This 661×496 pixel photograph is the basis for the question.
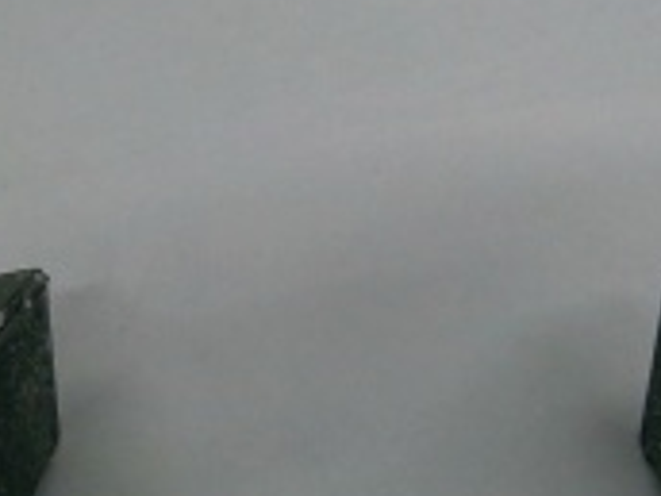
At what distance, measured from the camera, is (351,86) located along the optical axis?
0.15 m

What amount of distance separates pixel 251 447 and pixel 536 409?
0.143ft

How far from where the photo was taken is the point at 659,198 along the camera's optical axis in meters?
0.14

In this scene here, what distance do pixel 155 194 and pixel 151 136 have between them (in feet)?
0.04

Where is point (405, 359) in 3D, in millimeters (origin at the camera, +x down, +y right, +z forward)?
(17, 11, 131)

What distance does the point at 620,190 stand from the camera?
145mm

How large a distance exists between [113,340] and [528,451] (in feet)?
0.21

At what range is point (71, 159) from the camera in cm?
14.1

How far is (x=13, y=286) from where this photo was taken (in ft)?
0.30

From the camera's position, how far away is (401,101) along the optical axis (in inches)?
5.88

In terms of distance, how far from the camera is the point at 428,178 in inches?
5.65

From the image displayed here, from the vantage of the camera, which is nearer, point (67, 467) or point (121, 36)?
point (67, 467)

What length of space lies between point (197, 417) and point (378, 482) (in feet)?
0.09

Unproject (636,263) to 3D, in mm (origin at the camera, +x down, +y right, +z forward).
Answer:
(3, 49, 140)

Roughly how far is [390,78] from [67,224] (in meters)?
0.06

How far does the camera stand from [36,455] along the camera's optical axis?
0.310ft

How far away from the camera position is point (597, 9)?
159 mm

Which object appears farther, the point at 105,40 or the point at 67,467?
the point at 105,40

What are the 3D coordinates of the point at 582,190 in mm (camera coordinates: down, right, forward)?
(-10, 42, 144)

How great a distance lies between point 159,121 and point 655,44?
90 mm
